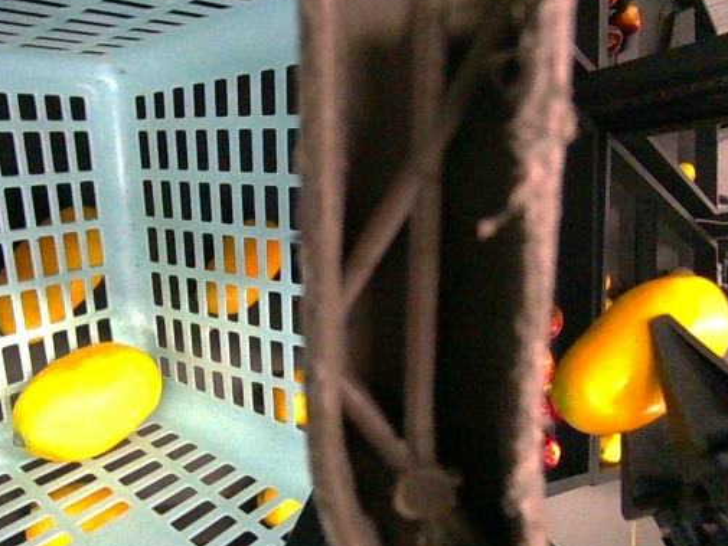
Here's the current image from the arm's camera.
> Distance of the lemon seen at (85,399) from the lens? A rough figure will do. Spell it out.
two hundred ninety-four millimetres
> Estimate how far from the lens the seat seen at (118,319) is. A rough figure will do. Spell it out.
not in the image
